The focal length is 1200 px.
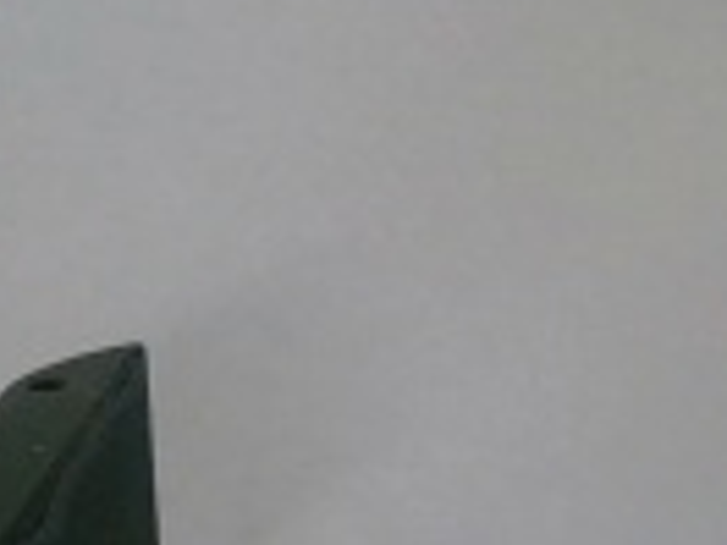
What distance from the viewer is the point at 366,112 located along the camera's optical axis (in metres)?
0.204

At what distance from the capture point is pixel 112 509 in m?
0.092

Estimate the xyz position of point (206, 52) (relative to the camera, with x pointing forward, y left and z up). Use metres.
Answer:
(0.195, 0.025, 0.034)

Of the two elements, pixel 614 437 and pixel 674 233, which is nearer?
pixel 614 437

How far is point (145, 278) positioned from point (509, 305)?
0.061 m

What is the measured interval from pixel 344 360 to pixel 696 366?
0.070 m

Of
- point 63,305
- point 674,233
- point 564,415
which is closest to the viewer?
point 63,305

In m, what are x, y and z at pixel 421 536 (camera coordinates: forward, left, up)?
(0.167, -0.008, -0.038)

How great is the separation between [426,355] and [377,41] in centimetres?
6.1

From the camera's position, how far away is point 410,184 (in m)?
0.200

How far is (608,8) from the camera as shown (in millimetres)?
249

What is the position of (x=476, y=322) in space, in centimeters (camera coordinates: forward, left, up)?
(19.2, -1.8, -0.8)

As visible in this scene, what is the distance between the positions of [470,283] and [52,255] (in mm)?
68

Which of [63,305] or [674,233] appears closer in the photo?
[63,305]

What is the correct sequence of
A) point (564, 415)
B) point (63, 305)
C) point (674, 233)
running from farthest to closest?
point (674, 233) → point (564, 415) → point (63, 305)

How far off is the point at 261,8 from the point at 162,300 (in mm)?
61

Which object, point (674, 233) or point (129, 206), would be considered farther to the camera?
point (674, 233)

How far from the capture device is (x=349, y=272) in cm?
18.5

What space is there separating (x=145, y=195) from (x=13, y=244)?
0.022 metres

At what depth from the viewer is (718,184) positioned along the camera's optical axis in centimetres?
23.8

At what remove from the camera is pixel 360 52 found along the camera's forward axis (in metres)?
0.211

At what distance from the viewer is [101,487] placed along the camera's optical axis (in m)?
0.089

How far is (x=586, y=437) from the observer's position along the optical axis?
0.623 ft
